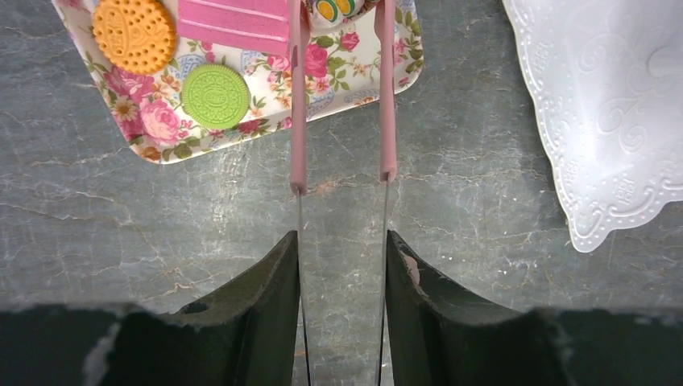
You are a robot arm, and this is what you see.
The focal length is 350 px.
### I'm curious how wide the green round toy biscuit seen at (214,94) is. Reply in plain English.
About 4.4 centimetres, judging by the image.

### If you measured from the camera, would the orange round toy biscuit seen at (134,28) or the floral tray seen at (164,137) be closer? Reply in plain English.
That's the orange round toy biscuit.

